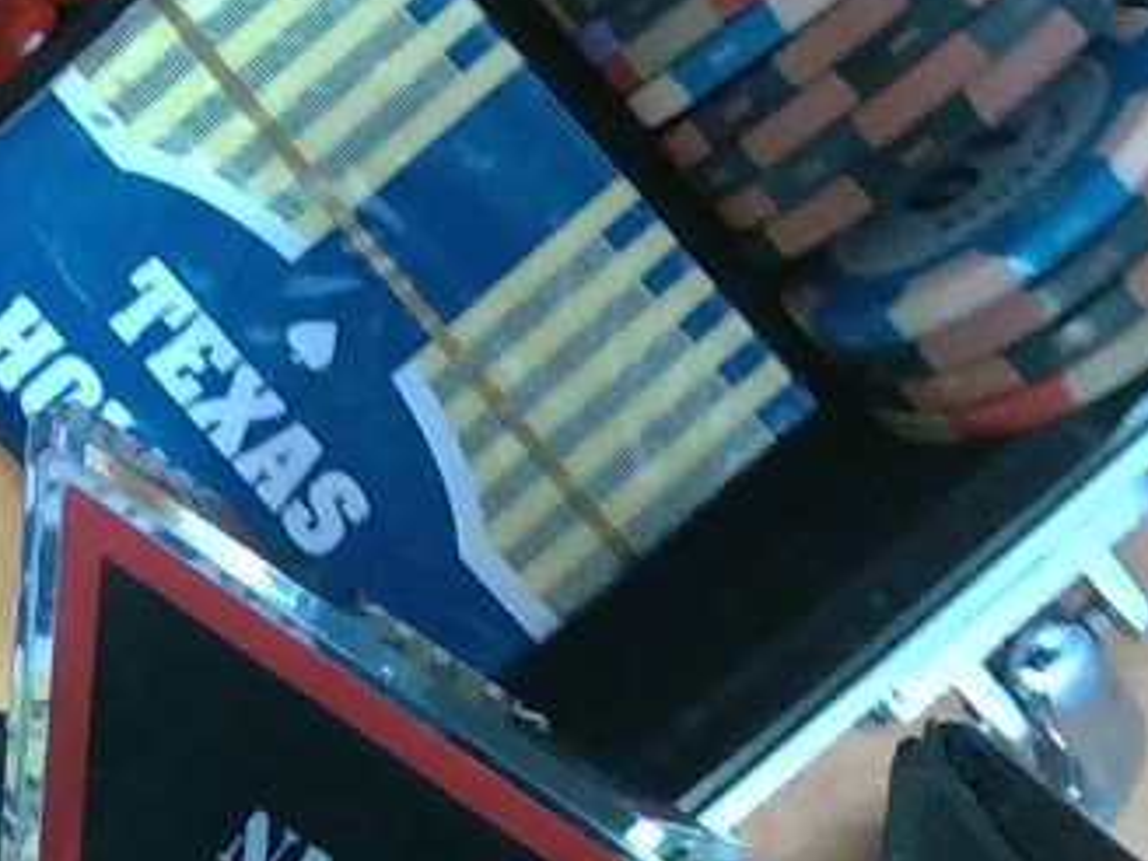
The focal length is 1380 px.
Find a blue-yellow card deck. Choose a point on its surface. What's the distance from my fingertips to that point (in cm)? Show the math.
Where the fingertips would meet: at (464, 768), depth: about 9.6 cm
Blue-yellow card deck: at (299, 229), depth: about 11.7 cm
Ahead = object depth - fingertip depth = 11.7 - 9.6 = 2.1 cm
Right of the fingertips: about -1.4 cm
Down from the fingertips: about -3.9 cm
Straight-line distance = sqrt(ahead^2 + right^2 + down^2) = sqrt(2.1^2 + (-1.4)^2 + (-3.9)^2) = 4.6 cm
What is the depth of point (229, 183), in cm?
11.7
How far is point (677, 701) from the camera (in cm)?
11.1
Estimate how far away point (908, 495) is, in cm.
11.2
